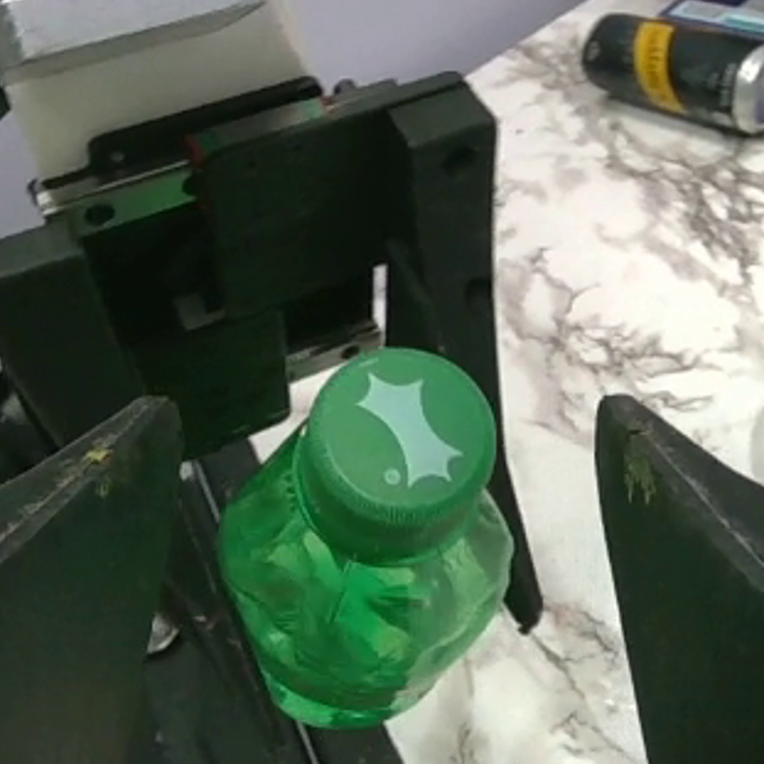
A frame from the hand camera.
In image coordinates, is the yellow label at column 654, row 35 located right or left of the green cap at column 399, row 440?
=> right
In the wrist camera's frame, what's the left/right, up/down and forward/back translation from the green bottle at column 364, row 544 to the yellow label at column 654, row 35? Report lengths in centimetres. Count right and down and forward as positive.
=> 16, -21, 49
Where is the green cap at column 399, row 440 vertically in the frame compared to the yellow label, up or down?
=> down
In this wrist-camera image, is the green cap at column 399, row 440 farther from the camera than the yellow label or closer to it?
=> closer
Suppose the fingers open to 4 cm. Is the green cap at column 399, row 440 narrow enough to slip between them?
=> Yes.
